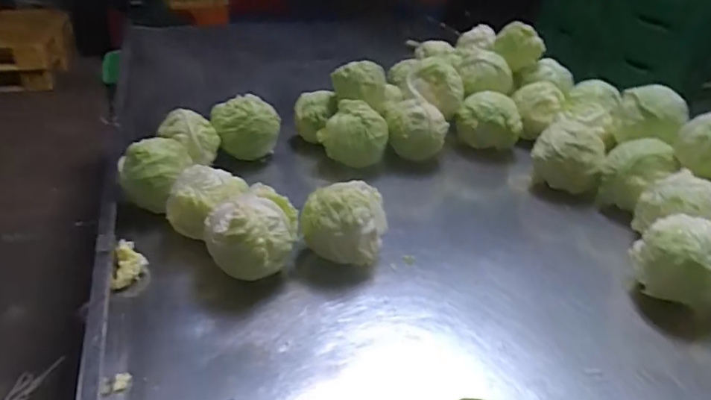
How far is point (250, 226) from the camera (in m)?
0.627
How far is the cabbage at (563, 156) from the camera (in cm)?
90.9
